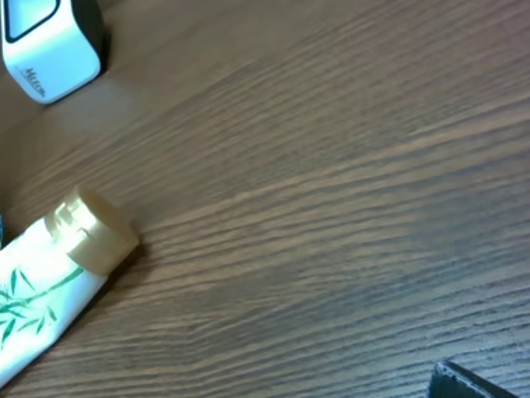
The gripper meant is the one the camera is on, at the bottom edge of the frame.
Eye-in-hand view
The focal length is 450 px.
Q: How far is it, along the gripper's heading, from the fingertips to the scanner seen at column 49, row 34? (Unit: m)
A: 0.377 m
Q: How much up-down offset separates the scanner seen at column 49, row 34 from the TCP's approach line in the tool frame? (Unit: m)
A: 0.055 m up
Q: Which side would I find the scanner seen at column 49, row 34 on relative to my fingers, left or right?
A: left
